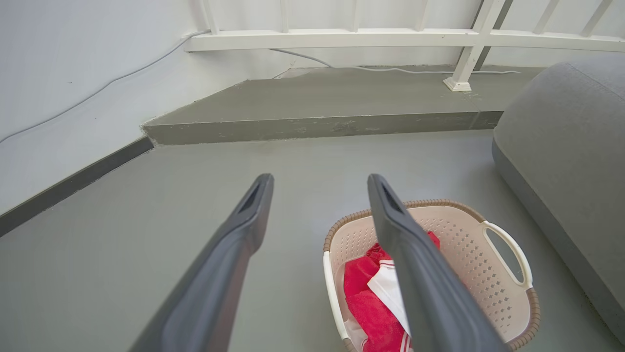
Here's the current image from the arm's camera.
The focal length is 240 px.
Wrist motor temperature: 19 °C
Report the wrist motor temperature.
The wrist motor temperature is 19 °C.
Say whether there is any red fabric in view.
Yes, there is.
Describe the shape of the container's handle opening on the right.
An elongated oval.
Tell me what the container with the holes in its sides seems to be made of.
It seems to be made of plastic.
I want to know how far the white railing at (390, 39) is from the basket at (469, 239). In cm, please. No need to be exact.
56
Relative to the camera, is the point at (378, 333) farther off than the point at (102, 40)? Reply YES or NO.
NO
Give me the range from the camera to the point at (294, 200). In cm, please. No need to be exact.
59
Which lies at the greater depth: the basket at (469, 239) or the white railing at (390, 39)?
white railing
